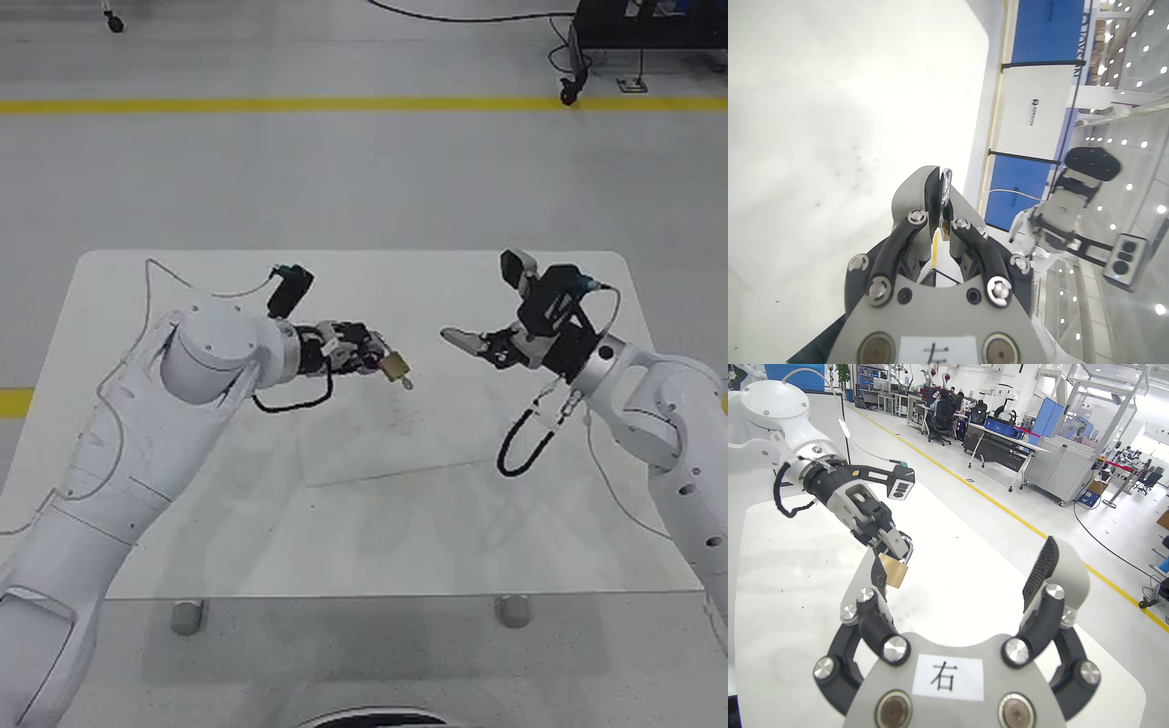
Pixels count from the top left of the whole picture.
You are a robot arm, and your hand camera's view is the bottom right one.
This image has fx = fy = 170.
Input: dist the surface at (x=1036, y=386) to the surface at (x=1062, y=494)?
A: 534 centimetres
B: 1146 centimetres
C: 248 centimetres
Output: A: 534 centimetres
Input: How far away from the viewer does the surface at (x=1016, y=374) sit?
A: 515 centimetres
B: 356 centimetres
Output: A: 515 centimetres
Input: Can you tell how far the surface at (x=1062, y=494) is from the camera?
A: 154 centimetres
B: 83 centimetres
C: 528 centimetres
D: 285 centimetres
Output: D: 285 centimetres
